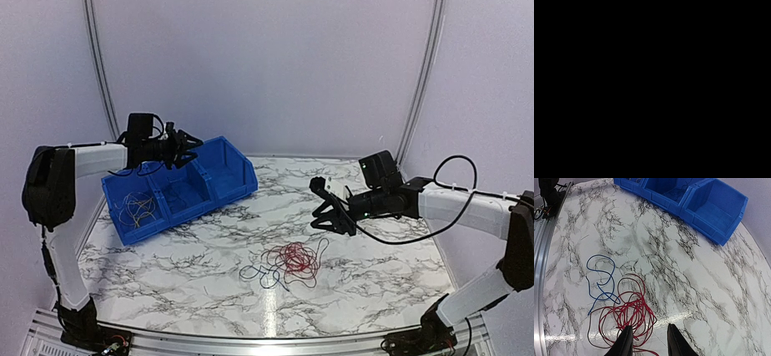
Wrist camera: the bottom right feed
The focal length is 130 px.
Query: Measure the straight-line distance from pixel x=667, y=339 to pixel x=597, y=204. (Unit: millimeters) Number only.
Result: 454
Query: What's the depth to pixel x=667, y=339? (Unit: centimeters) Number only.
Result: 21.5
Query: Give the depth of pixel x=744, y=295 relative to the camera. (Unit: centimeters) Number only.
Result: 26.6
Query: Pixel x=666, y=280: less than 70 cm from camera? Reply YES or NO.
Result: YES
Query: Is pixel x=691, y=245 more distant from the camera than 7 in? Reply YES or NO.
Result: YES
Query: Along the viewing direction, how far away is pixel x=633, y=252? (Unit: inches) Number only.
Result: 12.0
